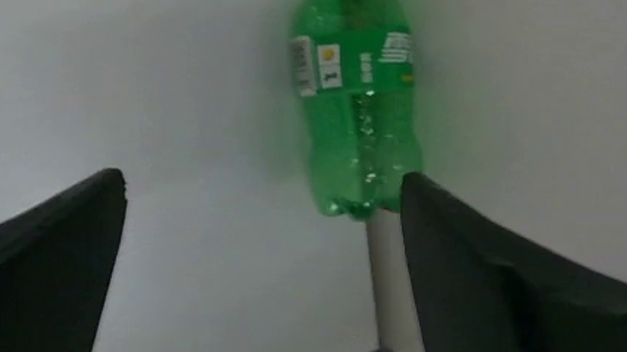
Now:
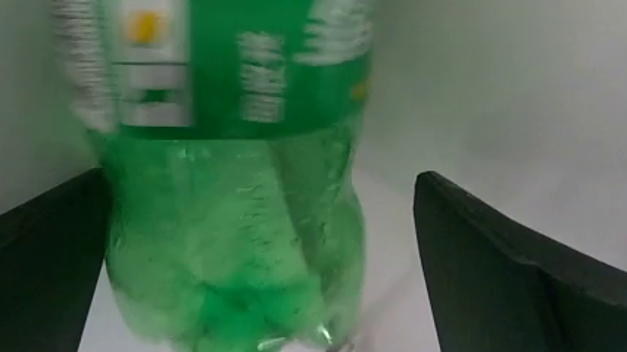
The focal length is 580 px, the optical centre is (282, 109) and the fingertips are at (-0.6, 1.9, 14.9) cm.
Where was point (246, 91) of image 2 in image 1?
[361, 71]
